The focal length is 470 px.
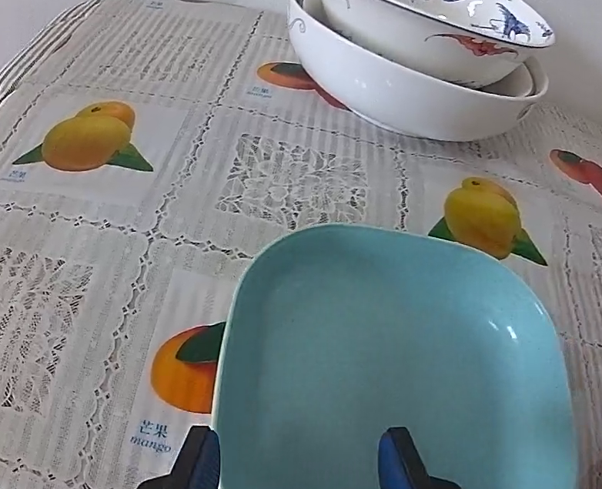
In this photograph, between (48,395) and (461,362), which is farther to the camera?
(461,362)

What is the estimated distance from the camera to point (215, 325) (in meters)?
0.205

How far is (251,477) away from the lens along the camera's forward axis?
0.488 feet

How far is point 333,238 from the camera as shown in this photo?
20.2cm

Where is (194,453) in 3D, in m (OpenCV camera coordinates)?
(-0.024, 0.046, 0.098)

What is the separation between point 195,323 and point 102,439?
0.065 m

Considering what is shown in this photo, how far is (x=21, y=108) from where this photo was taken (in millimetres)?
274

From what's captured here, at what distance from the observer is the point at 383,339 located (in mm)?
203

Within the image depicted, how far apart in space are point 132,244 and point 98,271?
0.072 ft

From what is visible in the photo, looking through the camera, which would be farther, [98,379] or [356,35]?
[356,35]

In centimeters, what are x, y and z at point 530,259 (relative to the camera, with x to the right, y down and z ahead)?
(14.3, 0.6, 27.4)

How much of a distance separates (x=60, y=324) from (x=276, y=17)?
0.342m

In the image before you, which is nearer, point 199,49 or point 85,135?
point 85,135

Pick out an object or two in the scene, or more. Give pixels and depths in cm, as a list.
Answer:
- teal square plate [392,393]: 19.0 cm
- large white bowl [407,93]: 26.1 cm
- crane-patterned bowl [423,1]: 36.6 cm

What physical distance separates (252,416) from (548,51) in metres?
0.457

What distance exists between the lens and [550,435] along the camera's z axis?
166mm

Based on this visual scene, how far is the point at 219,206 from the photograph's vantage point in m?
0.247

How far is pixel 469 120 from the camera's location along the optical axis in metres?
0.276
